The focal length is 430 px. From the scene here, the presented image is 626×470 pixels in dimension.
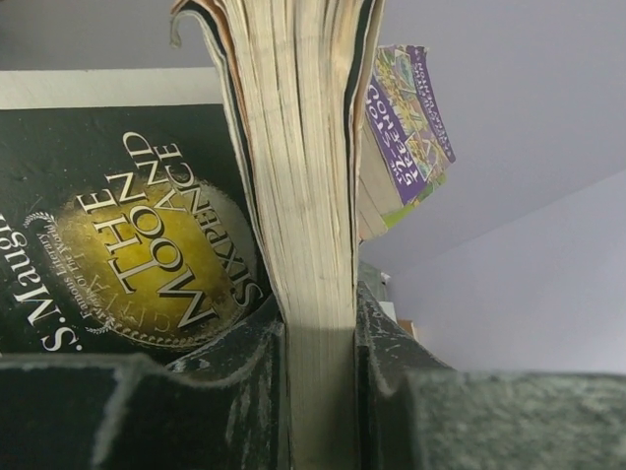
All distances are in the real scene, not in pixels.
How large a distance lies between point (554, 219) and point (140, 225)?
90.7cm

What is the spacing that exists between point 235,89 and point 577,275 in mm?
910

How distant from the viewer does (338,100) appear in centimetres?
8.5

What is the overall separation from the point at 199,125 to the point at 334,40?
200mm

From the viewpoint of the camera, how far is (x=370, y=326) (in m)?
0.098

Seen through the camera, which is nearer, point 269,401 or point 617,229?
point 269,401

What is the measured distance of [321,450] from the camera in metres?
0.103

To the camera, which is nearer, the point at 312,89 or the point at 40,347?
the point at 312,89

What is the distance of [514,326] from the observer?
33.98 inches

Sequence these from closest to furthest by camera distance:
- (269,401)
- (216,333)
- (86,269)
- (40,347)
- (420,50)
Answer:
1. (269,401)
2. (40,347)
3. (86,269)
4. (216,333)
5. (420,50)

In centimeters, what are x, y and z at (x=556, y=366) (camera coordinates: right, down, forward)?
(47.0, 25.3, 77.7)

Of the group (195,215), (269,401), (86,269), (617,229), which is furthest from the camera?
(617,229)

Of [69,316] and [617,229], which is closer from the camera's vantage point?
[69,316]

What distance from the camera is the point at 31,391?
0.112 ft

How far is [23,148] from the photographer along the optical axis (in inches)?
7.17

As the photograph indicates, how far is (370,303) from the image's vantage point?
0.380ft

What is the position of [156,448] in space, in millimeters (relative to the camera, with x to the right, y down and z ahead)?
(-15, 20, 42)

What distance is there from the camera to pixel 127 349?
176mm

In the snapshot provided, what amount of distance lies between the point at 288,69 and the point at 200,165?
0.180 meters

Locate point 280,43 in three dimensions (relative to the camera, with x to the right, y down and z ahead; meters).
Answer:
(-0.006, -0.036, 0.081)

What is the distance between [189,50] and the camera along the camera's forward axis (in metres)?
0.585

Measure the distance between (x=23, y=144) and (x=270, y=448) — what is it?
16.9cm

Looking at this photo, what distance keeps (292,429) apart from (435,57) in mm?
617
